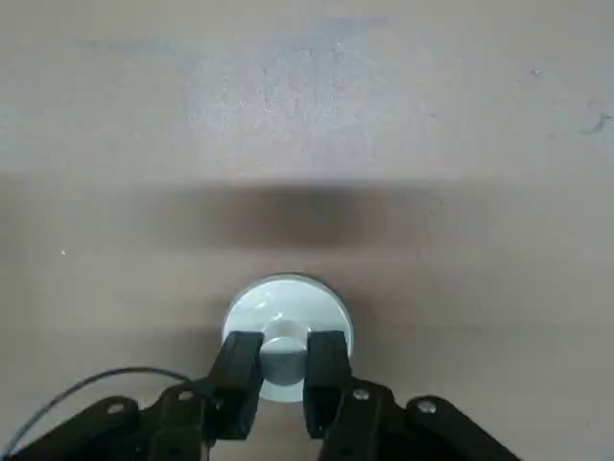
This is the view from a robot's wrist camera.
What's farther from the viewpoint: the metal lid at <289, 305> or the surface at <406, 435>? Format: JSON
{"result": "metal lid at <289, 305>"}

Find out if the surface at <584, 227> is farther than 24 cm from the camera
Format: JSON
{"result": false}

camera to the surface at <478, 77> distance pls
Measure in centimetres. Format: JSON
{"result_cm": 16.0}

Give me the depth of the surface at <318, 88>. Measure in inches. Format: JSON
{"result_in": 6.4}

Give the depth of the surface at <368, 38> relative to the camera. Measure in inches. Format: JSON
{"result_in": 6.2}

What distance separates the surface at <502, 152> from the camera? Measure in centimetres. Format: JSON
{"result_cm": 16.6}

